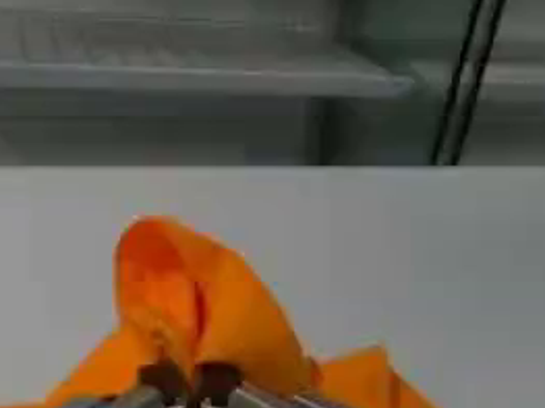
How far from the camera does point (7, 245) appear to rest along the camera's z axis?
0.459m

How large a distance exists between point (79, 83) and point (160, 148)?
0.482 metres

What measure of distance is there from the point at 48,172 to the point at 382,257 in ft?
0.940

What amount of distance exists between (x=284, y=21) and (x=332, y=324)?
1250mm

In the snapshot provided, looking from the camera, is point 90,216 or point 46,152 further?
point 46,152

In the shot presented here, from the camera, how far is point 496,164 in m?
1.955

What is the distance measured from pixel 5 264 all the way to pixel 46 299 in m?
0.051

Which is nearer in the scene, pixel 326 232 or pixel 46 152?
pixel 326 232

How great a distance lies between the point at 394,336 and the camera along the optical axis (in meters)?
0.448

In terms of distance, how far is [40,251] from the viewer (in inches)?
18.06

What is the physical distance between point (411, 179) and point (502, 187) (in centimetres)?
9.4

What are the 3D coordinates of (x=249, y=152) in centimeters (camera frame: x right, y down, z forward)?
(-6.2, -12.5, 167.7)

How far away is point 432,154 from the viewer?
4.419 feet

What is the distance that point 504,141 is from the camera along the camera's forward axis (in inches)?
76.17

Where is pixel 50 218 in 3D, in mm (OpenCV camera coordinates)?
(-170, 11, 504)

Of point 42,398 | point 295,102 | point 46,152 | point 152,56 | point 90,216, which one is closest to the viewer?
point 42,398

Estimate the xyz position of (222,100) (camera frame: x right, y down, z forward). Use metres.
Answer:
(-0.121, -0.239, 1.594)

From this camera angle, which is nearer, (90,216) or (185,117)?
(90,216)

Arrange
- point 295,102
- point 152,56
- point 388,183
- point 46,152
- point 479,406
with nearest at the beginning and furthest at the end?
point 479,406
point 388,183
point 152,56
point 46,152
point 295,102

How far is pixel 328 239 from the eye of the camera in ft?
1.818

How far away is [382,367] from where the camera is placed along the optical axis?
383 mm

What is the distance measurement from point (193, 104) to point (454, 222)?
1031mm

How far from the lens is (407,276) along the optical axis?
0.525 metres
